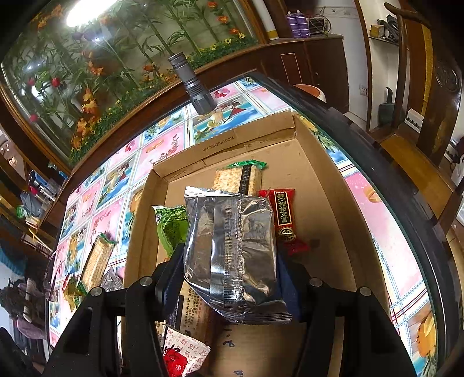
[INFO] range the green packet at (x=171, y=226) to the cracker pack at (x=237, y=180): 8 centimeters
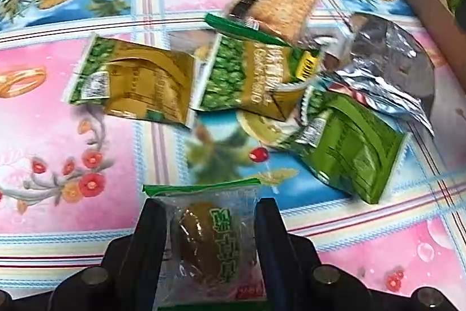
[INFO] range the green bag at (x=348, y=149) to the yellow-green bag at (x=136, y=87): 10 centimeters
